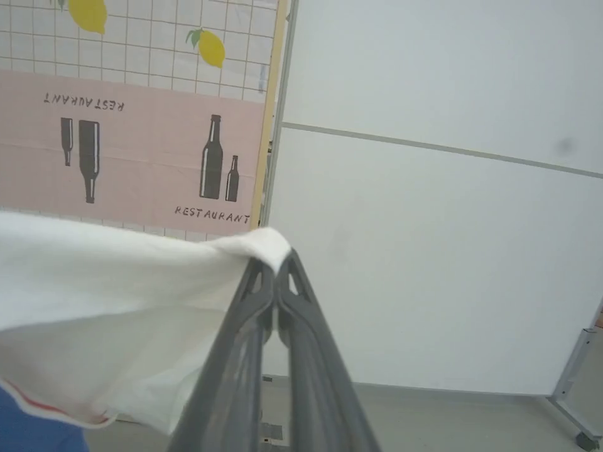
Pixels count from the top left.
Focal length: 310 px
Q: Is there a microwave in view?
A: no
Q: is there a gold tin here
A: no
Q: camera distance: the plain white partition panel at pixel [458, 252] less than the surface at [5, 172]?
A: no
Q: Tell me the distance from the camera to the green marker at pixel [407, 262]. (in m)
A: I don't see the green marker anywhere in the frame.
